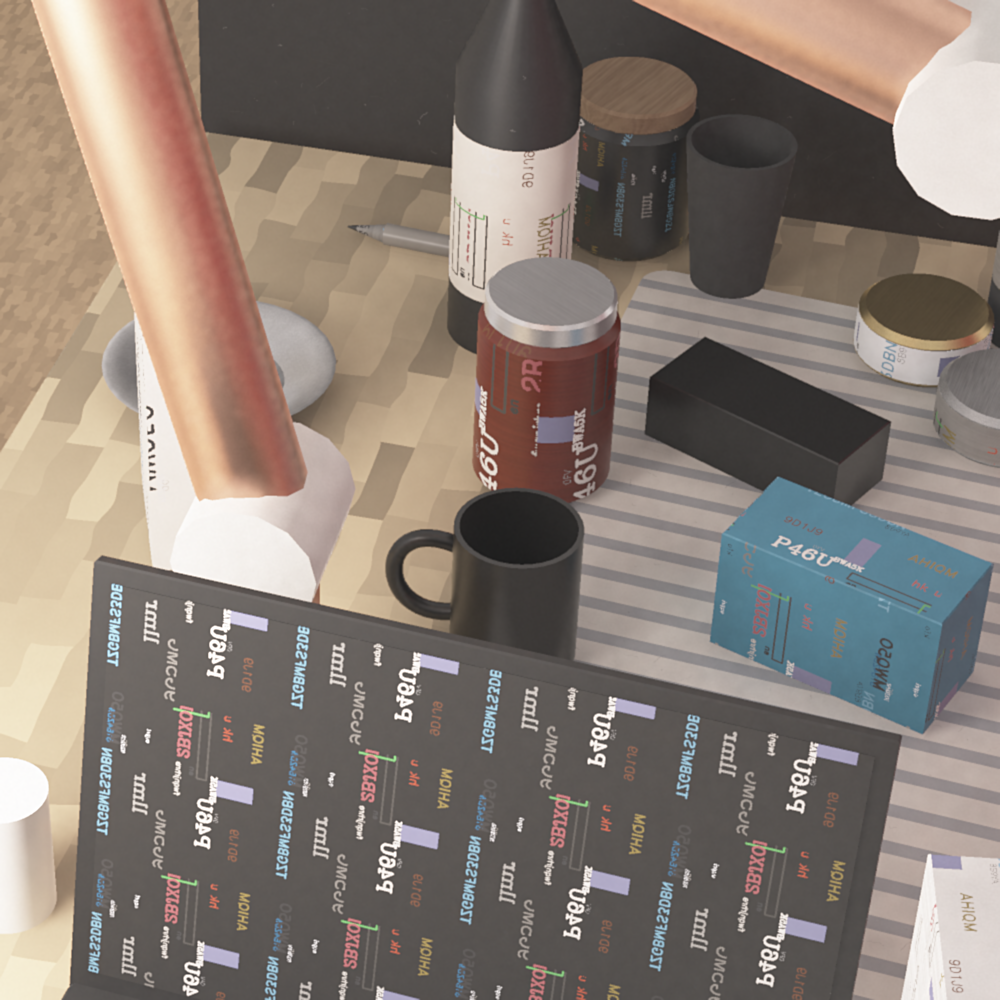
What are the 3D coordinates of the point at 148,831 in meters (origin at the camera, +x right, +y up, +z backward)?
(-0.159, -0.150, -1.274)

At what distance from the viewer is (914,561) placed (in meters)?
1.49

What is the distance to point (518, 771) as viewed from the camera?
3.971 ft

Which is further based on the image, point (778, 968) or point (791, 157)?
point (791, 157)

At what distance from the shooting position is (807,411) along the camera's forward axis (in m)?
1.65

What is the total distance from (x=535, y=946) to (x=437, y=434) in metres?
0.52

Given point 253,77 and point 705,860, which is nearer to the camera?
point 705,860

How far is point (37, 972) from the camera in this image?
1.34 m

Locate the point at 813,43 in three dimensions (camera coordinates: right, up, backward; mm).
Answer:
(125, 182, -1118)

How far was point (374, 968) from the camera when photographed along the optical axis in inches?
49.91

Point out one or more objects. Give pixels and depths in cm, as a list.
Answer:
- cup (735,200): 176.9 cm

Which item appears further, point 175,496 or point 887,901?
point 175,496

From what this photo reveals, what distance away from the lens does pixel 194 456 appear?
1315 millimetres

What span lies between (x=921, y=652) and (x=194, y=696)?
0.42 m

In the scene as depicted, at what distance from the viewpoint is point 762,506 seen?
1.52 metres

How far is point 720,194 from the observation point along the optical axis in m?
1.77

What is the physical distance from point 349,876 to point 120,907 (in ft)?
0.38

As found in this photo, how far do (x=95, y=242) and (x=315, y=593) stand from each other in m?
2.12
